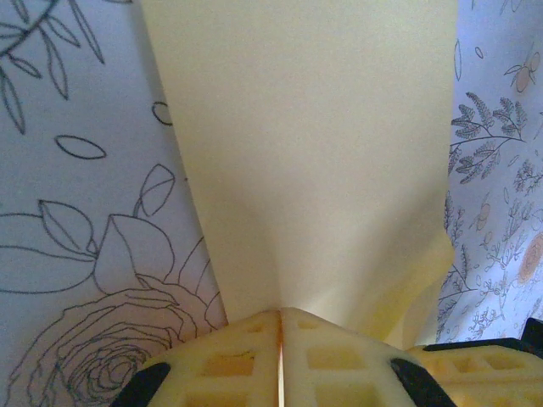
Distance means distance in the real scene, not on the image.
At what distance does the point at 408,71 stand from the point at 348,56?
2.6 cm

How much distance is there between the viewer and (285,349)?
0.068 m

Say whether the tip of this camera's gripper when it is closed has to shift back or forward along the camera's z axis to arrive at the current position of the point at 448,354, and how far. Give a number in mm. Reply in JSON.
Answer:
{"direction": "forward", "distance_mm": 24}

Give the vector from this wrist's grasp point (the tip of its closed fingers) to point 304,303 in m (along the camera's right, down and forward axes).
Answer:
(0.007, -0.005, 0.005)

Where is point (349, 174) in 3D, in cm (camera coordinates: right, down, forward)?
(2.1, -0.8, 9.4)

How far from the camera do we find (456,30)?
105 mm

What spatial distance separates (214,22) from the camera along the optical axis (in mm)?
61

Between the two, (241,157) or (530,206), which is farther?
(530,206)

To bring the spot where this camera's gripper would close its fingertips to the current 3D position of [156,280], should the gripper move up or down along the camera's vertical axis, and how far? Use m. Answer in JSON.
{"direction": "up", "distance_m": 0.018}

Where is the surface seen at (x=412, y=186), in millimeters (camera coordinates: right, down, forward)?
(48, -6, 115)

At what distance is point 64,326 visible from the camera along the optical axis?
0.200 feet

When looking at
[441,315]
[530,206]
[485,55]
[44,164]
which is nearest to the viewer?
[44,164]

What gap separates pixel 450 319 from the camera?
0.170 m

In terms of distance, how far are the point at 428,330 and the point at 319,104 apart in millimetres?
131

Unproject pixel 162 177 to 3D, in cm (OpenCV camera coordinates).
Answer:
(-2.2, -0.5, 6.4)

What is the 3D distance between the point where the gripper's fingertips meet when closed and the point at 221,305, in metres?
0.022

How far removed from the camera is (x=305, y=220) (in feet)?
0.291

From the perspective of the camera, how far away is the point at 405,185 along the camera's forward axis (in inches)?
4.40

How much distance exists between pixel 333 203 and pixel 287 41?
44 millimetres

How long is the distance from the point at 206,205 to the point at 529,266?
0.251 meters

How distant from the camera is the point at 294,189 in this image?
3.29 inches

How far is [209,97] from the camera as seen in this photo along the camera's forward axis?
0.211 ft

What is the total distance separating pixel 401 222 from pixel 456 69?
0.180 feet

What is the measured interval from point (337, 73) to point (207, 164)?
40 millimetres

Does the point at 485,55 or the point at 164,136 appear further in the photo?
the point at 485,55

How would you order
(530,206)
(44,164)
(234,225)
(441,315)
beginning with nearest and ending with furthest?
(44,164), (234,225), (441,315), (530,206)
